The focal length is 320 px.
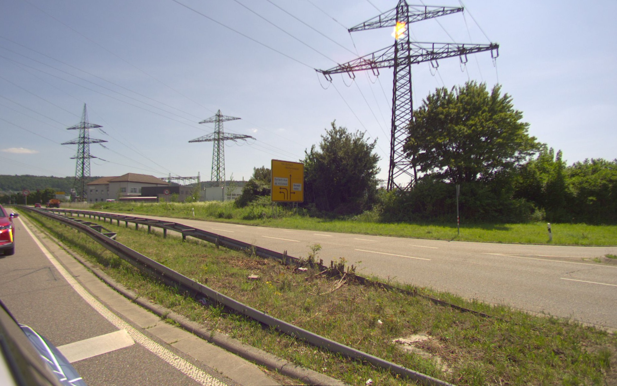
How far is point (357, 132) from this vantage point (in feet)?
101

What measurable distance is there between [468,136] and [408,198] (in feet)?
22.1

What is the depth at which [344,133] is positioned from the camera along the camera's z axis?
33.0 metres

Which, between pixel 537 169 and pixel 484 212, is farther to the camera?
pixel 537 169

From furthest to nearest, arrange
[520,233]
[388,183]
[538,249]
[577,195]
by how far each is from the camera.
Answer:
[388,183] → [577,195] → [520,233] → [538,249]

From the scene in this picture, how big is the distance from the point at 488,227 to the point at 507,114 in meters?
9.19

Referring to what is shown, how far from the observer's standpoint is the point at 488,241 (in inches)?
661

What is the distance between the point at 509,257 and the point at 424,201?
45.0ft

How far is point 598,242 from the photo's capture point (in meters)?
16.7

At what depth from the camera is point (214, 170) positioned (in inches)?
3112

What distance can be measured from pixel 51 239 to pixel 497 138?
97.1 ft

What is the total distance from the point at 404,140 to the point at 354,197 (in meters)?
7.13

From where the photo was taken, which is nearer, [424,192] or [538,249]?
[538,249]

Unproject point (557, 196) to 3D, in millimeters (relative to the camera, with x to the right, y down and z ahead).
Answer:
(19867, 327, 25095)

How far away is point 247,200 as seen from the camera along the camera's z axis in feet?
136

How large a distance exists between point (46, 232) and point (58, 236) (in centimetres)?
308

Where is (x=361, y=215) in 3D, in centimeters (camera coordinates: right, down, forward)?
(515, 208, 2876)

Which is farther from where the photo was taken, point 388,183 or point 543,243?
point 388,183

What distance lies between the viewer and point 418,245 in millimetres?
13737

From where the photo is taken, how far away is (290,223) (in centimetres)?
2474

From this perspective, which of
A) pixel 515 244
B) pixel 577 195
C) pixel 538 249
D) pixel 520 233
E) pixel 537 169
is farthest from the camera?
pixel 537 169

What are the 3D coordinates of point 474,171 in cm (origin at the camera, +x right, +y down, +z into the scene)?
(1485, -168, 2785)

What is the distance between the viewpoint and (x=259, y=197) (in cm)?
4152
